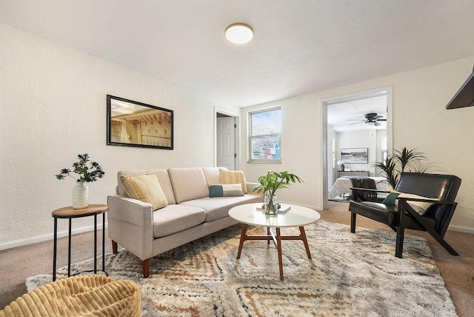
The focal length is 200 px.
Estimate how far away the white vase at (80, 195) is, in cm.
165.2
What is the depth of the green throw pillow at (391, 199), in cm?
261.3
